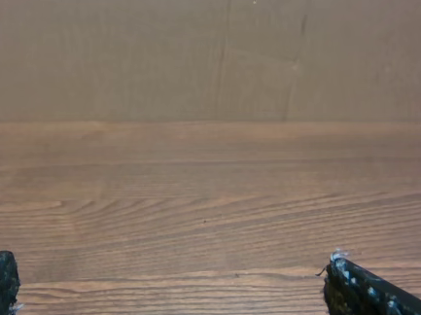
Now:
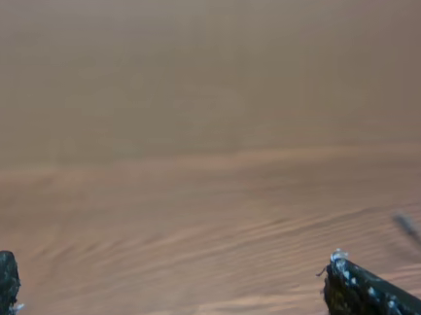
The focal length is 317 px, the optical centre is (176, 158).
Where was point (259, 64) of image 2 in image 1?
[323, 25]
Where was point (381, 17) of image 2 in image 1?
out of view
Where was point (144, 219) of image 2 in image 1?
[190, 180]
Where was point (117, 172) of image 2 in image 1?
[162, 133]
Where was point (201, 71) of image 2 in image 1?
[258, 31]
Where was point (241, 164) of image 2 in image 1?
[293, 134]
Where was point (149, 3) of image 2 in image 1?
out of view
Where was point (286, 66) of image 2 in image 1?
[353, 29]
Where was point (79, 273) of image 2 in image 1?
[124, 226]
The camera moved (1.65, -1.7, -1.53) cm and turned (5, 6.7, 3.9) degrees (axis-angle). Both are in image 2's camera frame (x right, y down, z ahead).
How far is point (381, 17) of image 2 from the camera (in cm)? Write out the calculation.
Match in image 1: out of view, so can't triangulate
Depth: about 66.2 cm
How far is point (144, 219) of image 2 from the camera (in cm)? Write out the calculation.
Match in image 1: (190, 180)
Lens distortion: small
Without the rotation = (190, 180) rotated by (-5, -6.7, -3.9) degrees = (155, 208)
Disparity in x = 155 - 144 = 11 px
Pixels from centre = 155 - 176 = -21 px
Depth = (focal length * move right - pixels from centre * move ahead) / disparity = (317 * 1.65 - (-21) * (-1.53)) / 11 = (523.05 - 32.13) / 11 = 490.92 / 11 = 44.6 cm
